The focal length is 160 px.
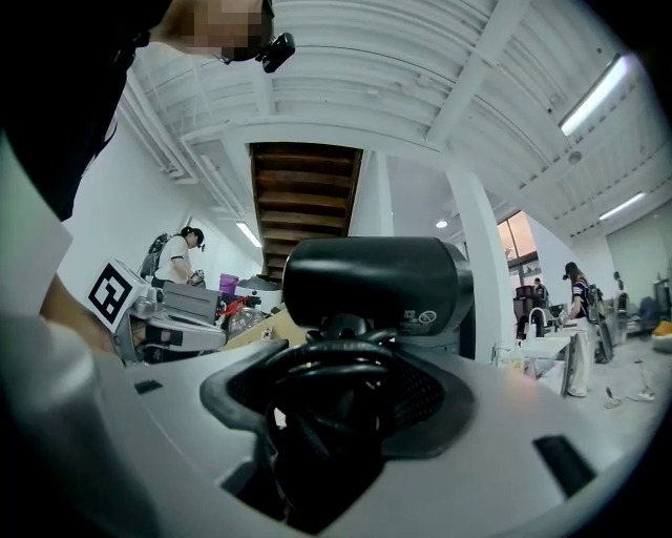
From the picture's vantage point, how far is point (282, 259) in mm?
2647

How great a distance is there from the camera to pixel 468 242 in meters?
1.154

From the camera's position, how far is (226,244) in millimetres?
3155

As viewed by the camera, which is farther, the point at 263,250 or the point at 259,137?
the point at 263,250

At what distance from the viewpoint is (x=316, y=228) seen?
2.274 m

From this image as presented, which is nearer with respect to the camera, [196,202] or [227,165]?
[227,165]

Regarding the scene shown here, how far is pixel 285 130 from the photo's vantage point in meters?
1.197

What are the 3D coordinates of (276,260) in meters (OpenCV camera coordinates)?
(-1.042, -0.109, 2.631)

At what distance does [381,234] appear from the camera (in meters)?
1.085

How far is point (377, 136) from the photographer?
120.8 centimetres

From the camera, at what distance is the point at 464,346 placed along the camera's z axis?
1.008m

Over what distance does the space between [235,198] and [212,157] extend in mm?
757

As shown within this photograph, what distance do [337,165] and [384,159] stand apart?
55.9 centimetres

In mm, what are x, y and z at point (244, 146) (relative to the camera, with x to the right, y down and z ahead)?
(-1010, -1304, 1331)

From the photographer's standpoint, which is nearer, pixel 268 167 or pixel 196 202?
pixel 268 167

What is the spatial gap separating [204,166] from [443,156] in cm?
281.9

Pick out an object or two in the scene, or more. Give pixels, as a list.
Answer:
- hair dryer [368, 285]

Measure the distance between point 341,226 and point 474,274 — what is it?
1.618 metres
